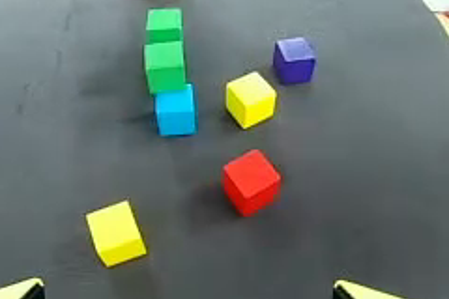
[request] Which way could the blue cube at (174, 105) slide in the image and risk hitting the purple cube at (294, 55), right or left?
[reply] right
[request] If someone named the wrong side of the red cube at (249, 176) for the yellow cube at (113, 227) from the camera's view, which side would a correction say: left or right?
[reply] left
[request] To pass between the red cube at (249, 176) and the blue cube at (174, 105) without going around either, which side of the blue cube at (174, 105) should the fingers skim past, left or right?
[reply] right
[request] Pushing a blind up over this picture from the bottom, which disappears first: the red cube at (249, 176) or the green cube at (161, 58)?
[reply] the red cube
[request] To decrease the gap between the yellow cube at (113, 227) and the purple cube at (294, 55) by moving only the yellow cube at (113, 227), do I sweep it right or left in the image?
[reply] right
